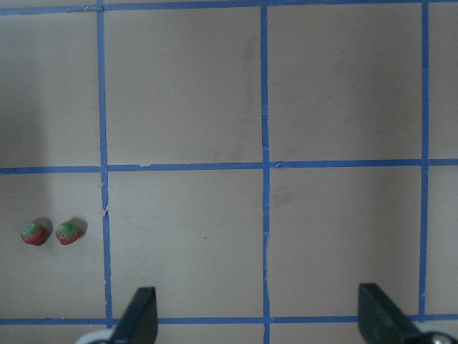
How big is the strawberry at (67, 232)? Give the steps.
Physical size ≈ 3.1 cm
Edge pixels: (60, 225), (75, 240)
Size in the image = √((75 − 60)² + (240 − 225)²) = 21 px
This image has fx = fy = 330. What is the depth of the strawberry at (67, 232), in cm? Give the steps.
Distance = focal length × physical size / size in the image = 330 × 3.1 / 21 = 48.7 cm
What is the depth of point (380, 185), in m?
0.499
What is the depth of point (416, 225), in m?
0.501
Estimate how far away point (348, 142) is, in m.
0.496
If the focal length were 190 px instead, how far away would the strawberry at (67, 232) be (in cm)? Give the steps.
Distance = focal length × physical size / size in the image = 190 × 3.1 / 21 = 28.0 cm
